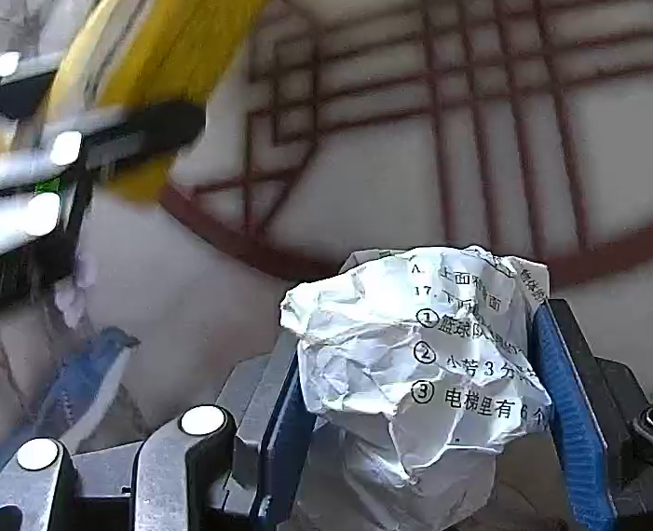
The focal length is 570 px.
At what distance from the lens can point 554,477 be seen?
15.9cm

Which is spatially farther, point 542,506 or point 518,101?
point 518,101

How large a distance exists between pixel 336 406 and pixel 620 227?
4.61 inches

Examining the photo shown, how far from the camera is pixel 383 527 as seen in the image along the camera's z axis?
0.10 meters

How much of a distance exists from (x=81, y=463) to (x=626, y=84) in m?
0.19

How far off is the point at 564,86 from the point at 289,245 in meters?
0.11

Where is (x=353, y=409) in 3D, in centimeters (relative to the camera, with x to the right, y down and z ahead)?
(0.4, 2.3, 9.1)

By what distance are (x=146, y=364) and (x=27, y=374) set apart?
9.0 cm

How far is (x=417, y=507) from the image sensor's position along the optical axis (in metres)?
0.10

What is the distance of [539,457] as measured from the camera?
0.16 metres

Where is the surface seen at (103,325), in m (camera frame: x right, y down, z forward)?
(-0.101, 0.030, 0.246)

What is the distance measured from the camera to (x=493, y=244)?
0.585ft

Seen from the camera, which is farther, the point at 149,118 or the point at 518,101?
the point at 518,101

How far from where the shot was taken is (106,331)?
0.24 meters

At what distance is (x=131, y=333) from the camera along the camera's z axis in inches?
9.36

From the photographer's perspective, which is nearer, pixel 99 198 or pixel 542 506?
pixel 542 506

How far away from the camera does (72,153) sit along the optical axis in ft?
0.43
